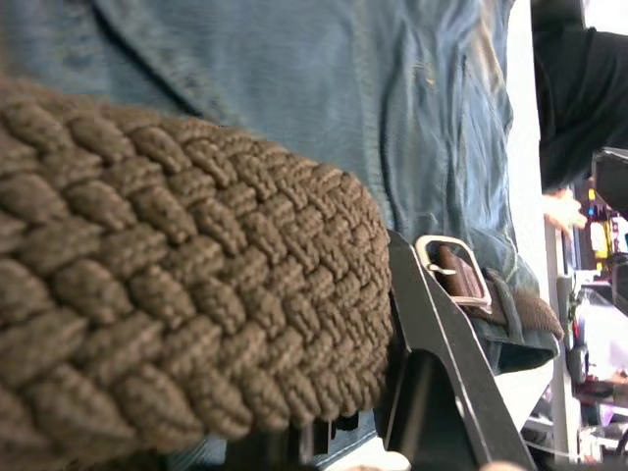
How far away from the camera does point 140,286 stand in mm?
46

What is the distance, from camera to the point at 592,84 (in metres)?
0.842

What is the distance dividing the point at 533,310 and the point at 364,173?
0.187 m

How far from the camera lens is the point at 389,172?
8.25 inches

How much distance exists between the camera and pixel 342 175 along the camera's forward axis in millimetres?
67

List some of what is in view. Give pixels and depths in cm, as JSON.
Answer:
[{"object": "weave", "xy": [178, 285], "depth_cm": 4.9}]

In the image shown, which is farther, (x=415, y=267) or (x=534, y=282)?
(x=534, y=282)

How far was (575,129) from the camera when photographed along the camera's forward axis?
0.877 m

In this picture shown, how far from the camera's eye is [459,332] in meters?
0.064

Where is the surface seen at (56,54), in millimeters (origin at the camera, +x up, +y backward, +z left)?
(42, -89, 60)

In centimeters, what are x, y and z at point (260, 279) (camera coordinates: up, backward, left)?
(-0.6, -5.4, 0.7)

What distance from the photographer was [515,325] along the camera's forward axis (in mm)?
260

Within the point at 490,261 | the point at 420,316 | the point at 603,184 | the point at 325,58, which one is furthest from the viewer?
the point at 490,261

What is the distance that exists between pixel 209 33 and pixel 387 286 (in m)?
0.099

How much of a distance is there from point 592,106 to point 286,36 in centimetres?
97.4

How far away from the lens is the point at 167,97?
0.112 meters

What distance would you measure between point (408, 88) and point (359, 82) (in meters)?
0.053

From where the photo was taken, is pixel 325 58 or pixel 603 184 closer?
pixel 325 58
